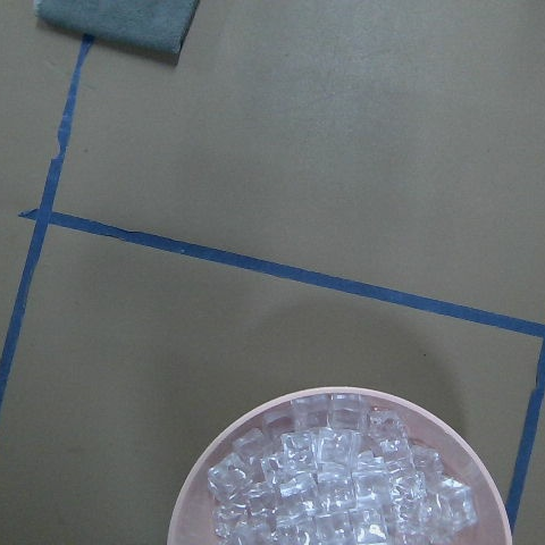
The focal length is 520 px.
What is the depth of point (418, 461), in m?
0.35
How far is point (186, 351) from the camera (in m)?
0.41
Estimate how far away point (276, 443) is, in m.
0.35
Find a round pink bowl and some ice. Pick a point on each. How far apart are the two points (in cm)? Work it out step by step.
Round pink bowl: pixel (190, 527), depth ≈ 33.3 cm
Ice: pixel (346, 411), depth ≈ 34.5 cm
Difference in the image plane ≈ 12.3 cm
Depth difference = 34.5 - 33.3 = 1.2 cm
Distance = √(difference in the image plane² + depth difference²) = √(12.3² + 1.2²) = 12.4 cm
